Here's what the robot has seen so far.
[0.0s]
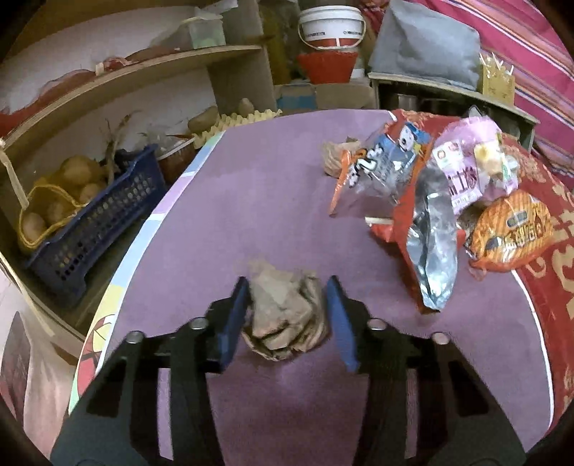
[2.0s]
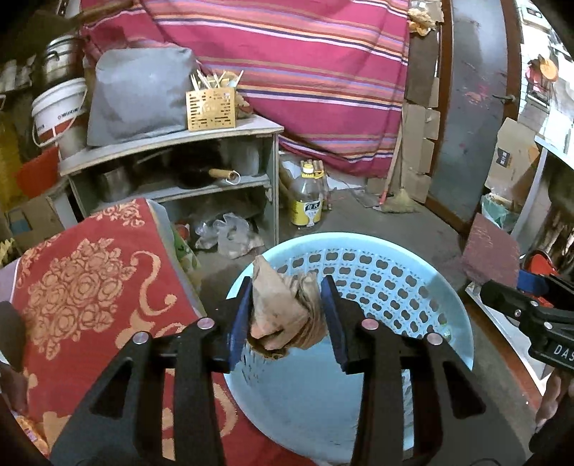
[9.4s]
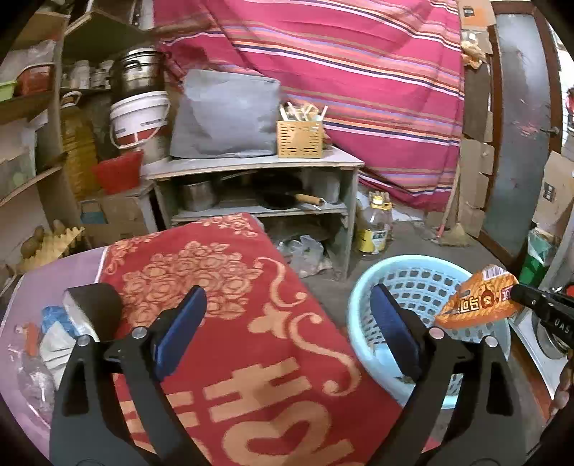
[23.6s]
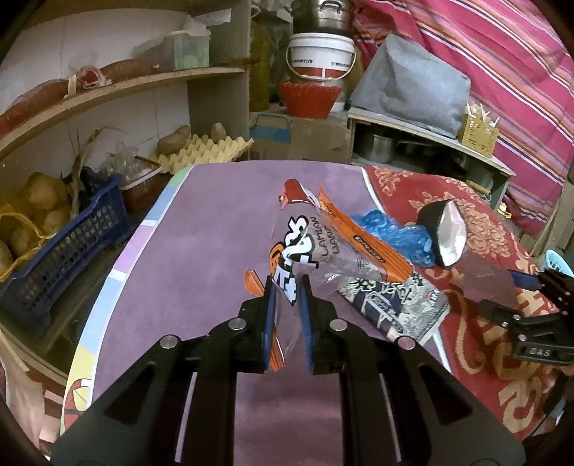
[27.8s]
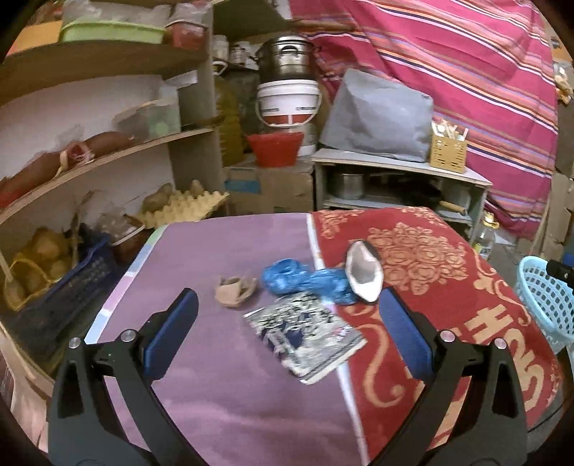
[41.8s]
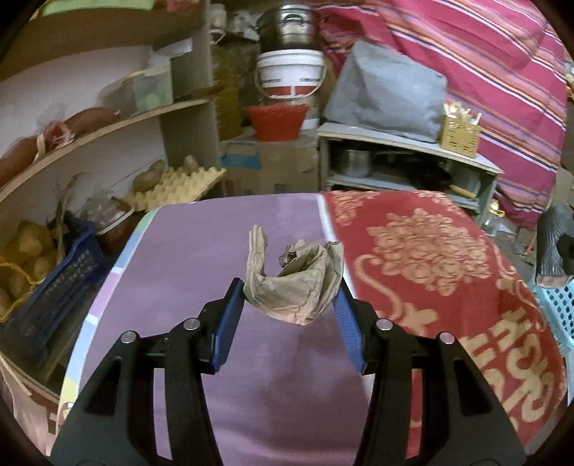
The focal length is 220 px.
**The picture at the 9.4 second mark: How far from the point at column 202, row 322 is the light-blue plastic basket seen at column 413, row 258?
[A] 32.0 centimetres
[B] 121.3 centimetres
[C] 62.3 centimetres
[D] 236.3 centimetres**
[A]

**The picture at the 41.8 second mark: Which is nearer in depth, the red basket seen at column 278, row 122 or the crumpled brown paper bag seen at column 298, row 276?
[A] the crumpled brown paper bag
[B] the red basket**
[A]

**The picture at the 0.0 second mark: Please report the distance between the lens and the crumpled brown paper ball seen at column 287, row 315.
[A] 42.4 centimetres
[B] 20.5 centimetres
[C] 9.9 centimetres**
[C]

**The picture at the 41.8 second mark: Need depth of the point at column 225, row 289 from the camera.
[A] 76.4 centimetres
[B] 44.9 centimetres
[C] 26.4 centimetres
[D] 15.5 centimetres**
[C]

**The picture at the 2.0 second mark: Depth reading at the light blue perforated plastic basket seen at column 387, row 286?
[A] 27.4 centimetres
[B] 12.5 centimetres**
[A]

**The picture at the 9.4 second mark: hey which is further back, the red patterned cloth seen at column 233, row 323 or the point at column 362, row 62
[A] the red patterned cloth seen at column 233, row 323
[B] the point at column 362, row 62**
[B]

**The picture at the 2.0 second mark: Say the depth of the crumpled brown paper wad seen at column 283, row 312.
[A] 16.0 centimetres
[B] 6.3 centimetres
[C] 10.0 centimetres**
[C]

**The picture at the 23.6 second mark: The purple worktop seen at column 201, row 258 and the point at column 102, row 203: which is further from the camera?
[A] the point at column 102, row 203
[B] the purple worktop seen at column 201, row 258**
[A]

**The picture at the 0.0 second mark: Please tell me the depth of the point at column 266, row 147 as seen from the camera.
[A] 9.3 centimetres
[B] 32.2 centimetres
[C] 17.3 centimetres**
[B]

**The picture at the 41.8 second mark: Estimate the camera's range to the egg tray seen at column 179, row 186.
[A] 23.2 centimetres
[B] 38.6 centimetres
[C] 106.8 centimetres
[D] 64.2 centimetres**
[D]

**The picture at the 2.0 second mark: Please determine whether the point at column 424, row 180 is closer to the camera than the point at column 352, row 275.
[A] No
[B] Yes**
[A]

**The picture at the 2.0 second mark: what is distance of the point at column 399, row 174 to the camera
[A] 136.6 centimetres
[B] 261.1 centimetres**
[A]

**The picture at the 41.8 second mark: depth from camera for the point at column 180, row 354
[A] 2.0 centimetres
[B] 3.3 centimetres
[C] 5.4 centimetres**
[C]

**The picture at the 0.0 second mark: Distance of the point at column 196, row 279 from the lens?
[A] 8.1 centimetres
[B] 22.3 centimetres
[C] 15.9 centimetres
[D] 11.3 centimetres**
[C]

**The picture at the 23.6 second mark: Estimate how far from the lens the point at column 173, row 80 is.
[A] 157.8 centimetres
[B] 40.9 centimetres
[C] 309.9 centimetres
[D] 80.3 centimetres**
[B]

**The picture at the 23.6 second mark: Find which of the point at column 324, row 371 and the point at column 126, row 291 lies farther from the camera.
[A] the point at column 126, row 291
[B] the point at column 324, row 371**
[A]

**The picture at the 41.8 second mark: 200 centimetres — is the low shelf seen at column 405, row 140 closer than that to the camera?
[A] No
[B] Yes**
[B]

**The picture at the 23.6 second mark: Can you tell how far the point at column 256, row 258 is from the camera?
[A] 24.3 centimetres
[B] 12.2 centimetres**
[A]

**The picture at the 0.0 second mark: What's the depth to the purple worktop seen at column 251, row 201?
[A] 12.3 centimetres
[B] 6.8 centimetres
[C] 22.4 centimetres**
[C]

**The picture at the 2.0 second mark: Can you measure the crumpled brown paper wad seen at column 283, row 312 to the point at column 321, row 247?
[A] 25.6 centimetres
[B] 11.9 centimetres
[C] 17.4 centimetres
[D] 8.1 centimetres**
[C]

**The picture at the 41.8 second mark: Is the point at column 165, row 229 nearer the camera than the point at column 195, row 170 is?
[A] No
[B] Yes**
[B]

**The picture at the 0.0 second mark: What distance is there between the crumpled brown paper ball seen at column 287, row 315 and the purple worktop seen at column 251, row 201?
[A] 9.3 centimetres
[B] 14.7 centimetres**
[B]

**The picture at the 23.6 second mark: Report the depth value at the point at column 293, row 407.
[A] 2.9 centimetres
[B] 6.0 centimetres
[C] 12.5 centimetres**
[C]

